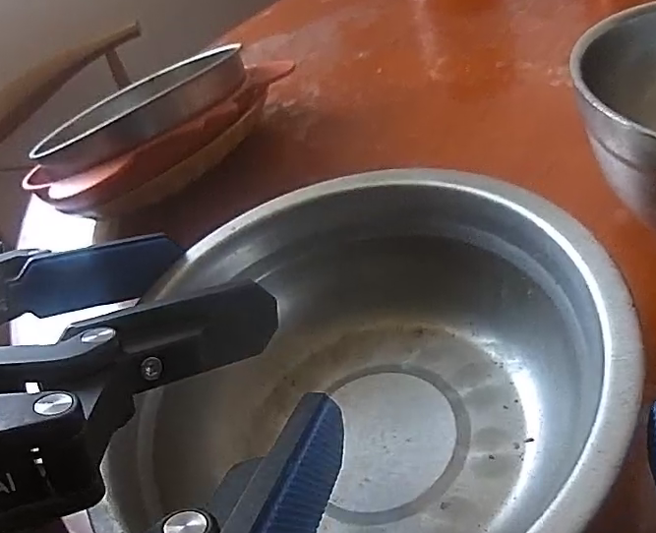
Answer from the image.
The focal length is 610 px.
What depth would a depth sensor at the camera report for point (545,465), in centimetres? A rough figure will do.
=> 14 cm
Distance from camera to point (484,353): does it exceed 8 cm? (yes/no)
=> Yes
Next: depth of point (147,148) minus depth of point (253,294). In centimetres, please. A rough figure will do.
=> 13 cm
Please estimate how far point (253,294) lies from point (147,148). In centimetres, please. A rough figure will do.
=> 16 cm
